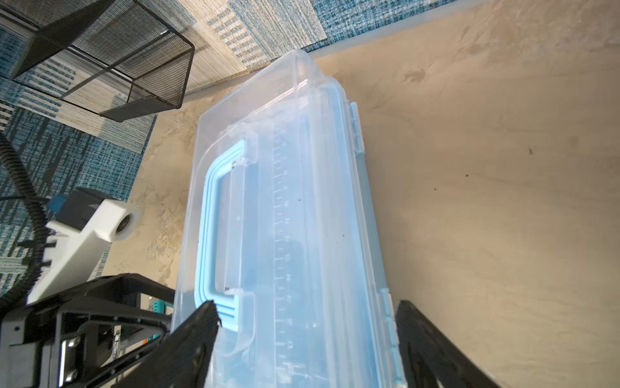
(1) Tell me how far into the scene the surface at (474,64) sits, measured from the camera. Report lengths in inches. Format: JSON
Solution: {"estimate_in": 8.6}
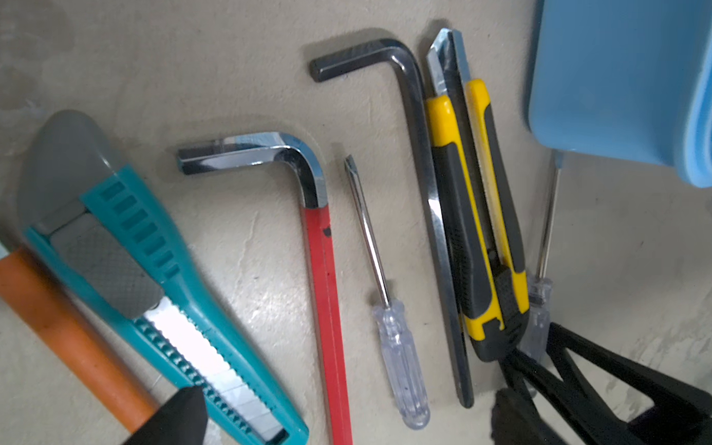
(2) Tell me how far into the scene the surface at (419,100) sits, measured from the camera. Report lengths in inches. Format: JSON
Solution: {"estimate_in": 5.7}
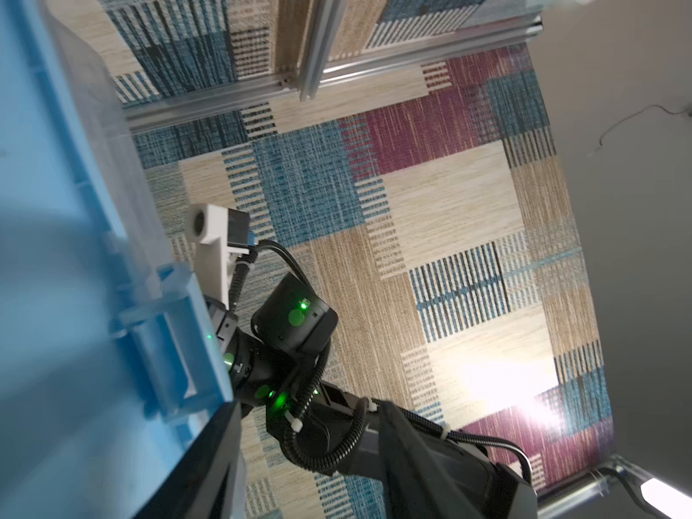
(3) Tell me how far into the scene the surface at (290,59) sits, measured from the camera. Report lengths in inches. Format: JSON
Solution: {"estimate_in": 20.8}
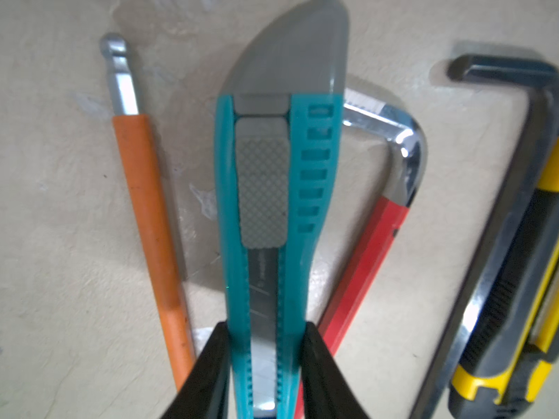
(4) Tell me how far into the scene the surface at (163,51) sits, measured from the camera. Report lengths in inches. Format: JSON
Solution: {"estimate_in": 2.9}
